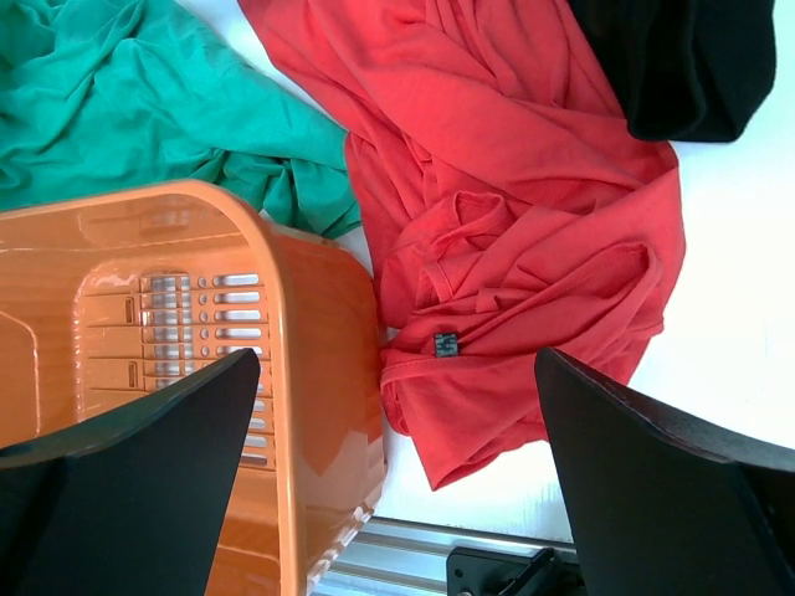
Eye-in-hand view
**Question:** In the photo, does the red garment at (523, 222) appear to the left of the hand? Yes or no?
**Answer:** no

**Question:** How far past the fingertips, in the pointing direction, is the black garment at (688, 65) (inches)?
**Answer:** approx. 7.8 inches

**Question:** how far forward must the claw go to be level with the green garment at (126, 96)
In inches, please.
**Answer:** approx. 13.2 inches

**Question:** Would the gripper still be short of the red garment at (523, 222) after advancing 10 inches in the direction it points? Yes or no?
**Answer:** no

